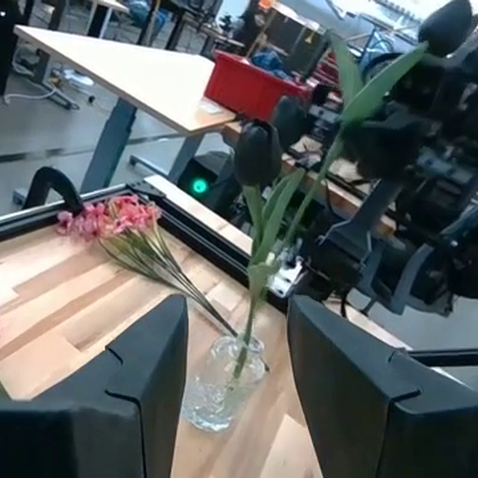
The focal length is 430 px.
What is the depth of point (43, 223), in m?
0.62
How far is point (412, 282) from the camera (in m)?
2.01
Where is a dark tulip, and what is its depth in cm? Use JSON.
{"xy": [258, 154], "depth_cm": 30.6}
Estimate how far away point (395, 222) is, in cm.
193.5
